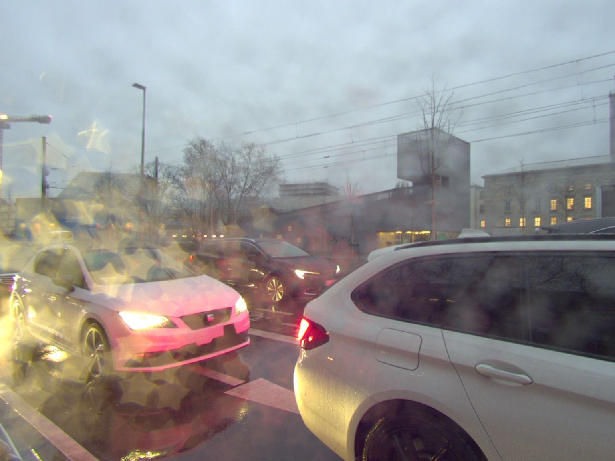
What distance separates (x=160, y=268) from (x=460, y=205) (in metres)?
45.2

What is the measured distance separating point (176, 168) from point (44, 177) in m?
30.5

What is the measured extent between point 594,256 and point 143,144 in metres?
20.7

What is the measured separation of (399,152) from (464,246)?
45014 mm

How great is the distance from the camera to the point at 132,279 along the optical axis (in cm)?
602

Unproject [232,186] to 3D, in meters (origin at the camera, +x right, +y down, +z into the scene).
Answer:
(-13.44, -7.72, 71.82)

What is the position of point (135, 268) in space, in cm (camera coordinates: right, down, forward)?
(-257, 55, 603)

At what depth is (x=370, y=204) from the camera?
47649mm

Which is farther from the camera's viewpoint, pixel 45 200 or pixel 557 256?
pixel 45 200

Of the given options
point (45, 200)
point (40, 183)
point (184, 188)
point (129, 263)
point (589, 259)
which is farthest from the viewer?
point (184, 188)

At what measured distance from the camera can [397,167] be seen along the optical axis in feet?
148

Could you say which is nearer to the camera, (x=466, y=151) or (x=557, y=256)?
(x=557, y=256)

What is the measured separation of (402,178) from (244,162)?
40968mm

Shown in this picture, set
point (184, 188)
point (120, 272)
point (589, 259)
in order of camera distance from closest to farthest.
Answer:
1. point (589, 259)
2. point (120, 272)
3. point (184, 188)

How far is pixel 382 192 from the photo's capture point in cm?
4635

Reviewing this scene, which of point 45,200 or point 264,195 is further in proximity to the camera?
point 264,195

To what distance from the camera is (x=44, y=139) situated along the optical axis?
34.5m

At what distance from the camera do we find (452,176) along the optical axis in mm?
45080

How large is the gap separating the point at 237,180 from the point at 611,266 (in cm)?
7352

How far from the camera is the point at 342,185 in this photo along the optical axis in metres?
26.1

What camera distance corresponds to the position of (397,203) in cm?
4502

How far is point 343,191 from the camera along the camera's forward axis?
2604 centimetres

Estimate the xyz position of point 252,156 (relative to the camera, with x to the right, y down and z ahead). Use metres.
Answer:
(-10.92, -14.29, 79.78)
